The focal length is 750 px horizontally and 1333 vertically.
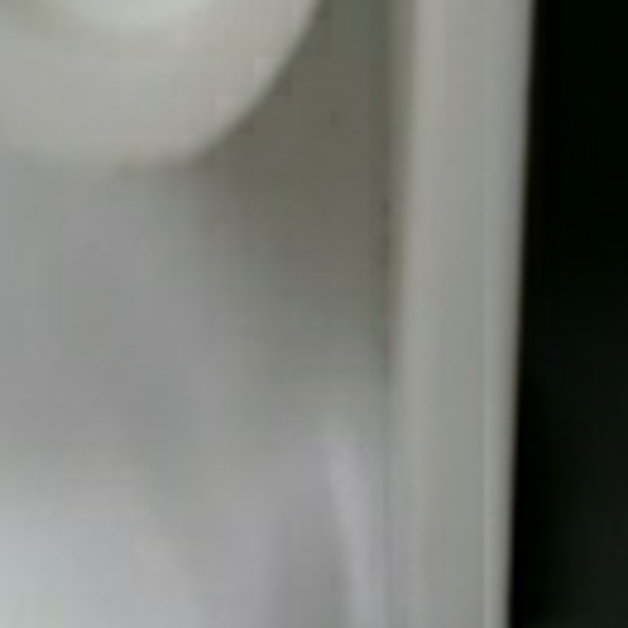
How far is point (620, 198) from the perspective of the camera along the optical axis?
8.2 cm

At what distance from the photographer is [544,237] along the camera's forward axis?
0.08m

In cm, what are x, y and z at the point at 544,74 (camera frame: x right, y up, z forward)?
(2.5, 1.4, 8.0)

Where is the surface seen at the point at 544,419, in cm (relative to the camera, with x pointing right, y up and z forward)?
(2.7, -0.7, 8.7)

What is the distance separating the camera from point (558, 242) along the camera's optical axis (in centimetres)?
8.3

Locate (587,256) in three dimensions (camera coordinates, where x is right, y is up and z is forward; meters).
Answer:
(0.031, 0.004, 0.083)

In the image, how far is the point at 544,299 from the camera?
84mm

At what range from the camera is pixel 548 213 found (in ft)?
0.27

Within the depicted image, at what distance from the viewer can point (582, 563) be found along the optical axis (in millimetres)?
90

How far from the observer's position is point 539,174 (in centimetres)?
8.2

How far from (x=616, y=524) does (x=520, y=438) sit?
1.4 centimetres

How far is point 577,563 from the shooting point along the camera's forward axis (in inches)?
3.56

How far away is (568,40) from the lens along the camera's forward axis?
79 mm
